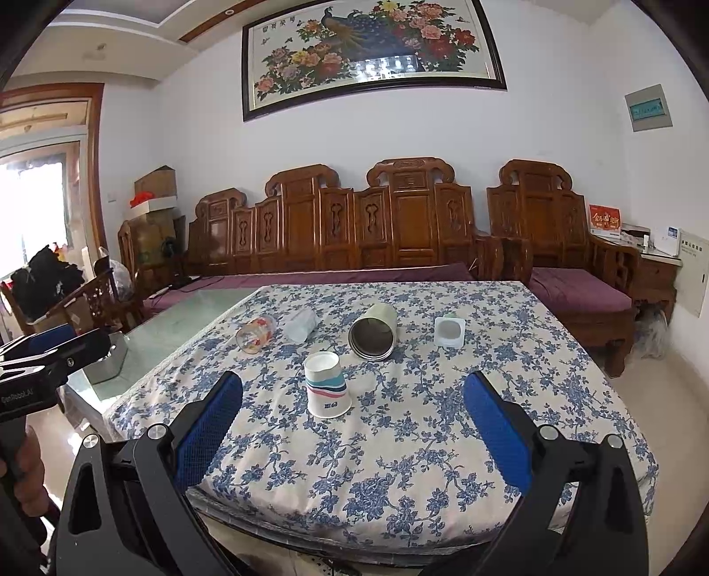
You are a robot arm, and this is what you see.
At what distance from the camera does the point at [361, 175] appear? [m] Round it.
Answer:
roughly 1.6 metres
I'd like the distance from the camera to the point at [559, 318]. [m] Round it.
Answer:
roughly 0.9 metres
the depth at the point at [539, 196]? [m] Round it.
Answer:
roughly 1.3 metres
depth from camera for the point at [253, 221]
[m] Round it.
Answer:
roughly 1.8 metres
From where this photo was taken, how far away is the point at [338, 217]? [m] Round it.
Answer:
roughly 1.6 metres
